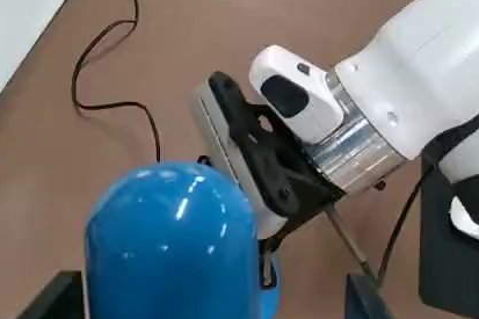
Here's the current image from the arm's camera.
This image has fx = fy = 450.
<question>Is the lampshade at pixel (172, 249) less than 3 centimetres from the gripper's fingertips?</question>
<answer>No</answer>
